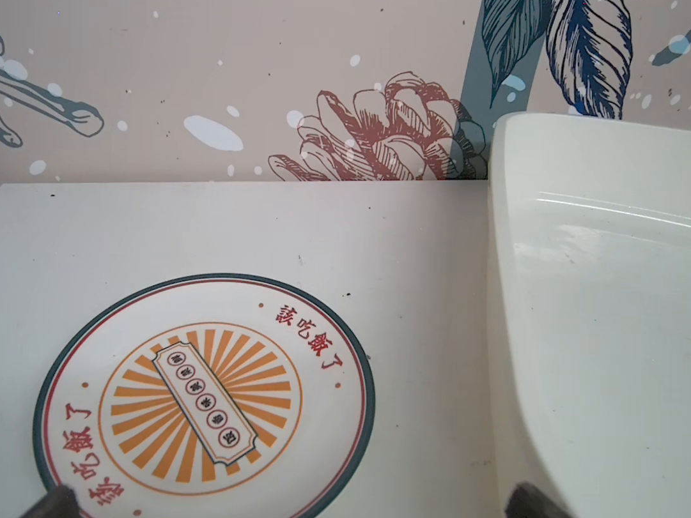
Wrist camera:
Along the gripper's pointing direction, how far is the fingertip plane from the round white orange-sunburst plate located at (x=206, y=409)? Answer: Something like 0.119 meters.
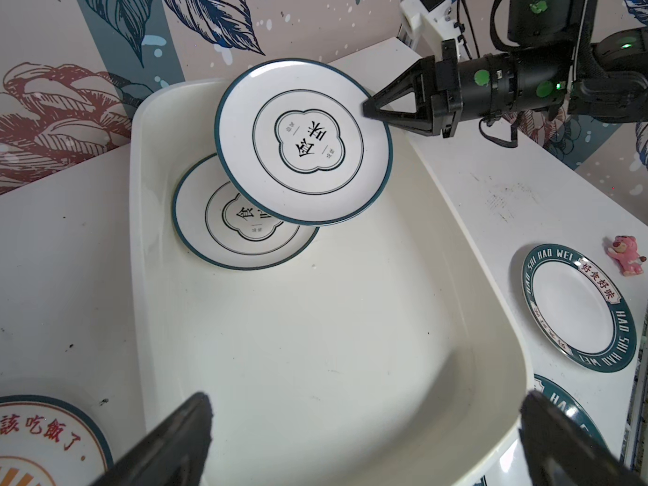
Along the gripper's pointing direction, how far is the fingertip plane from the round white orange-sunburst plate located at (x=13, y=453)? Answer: Something like 0.088 meters.
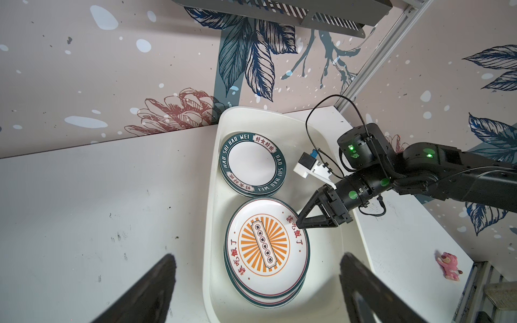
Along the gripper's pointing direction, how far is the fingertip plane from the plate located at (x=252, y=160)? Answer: Something like 0.377 meters.
